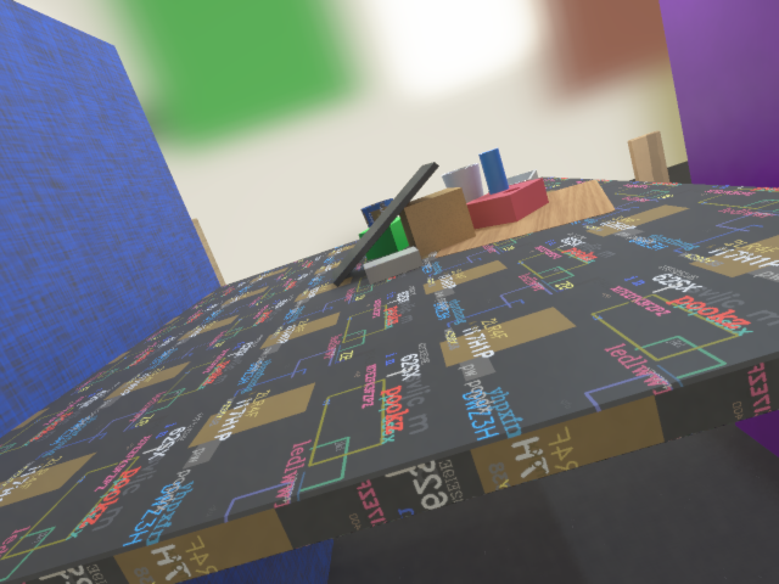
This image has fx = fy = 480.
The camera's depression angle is 14 deg.
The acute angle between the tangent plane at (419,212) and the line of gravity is 0 deg.
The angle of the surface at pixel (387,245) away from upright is 0 deg.
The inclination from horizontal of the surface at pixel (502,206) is 90 deg.
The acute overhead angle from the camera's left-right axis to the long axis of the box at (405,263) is 6 deg.
